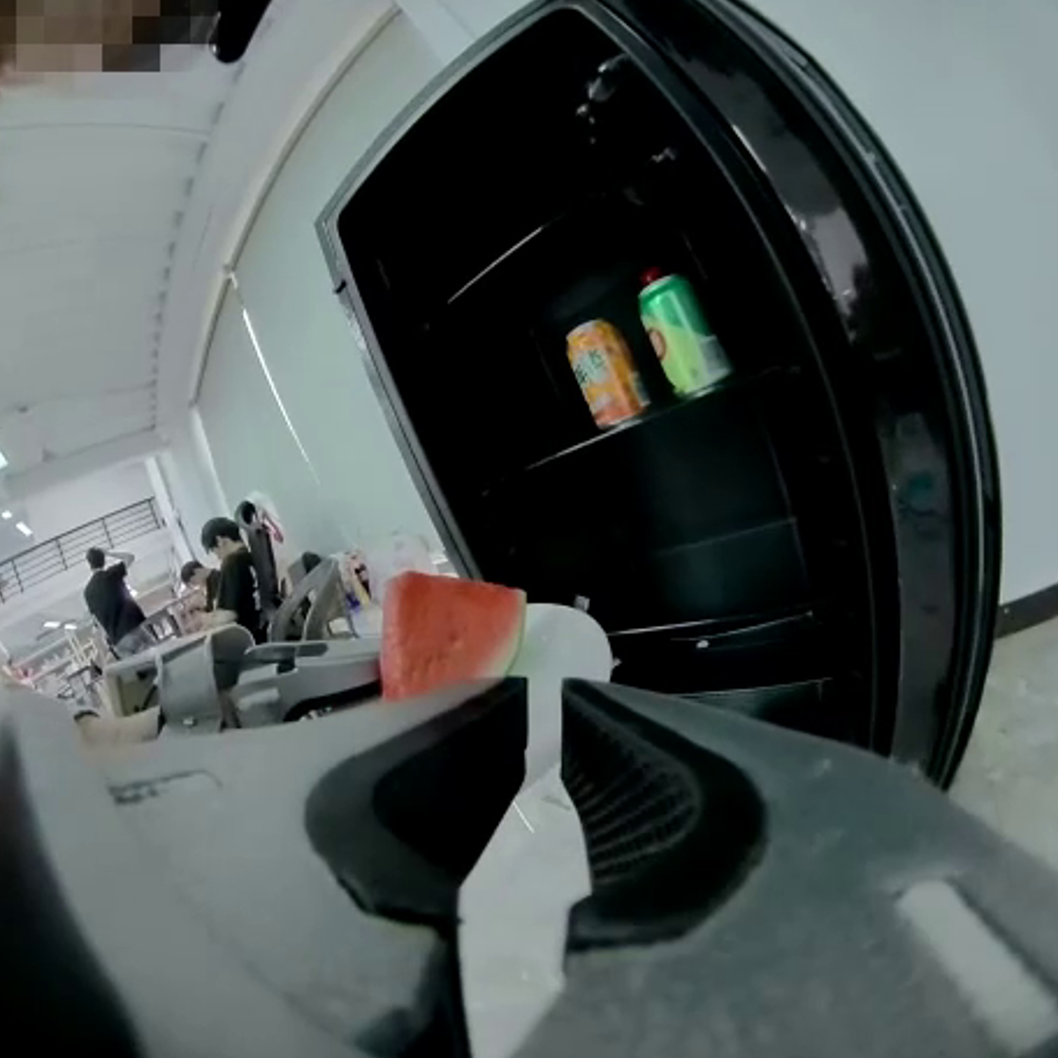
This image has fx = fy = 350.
> Distance from the watermelon at pixel (448, 629) to the green can at pixel (680, 332)?
30.0 cm
> Depth comparison between the green can at pixel (680, 332) and the orange can at pixel (602, 372): which is farther?
The orange can
> what is distance of the watermelon at pixel (448, 629) to the camera
15.6 cm
> How wide does the hand have to open to take the orange can at pixel (602, 372)?
6.3 cm
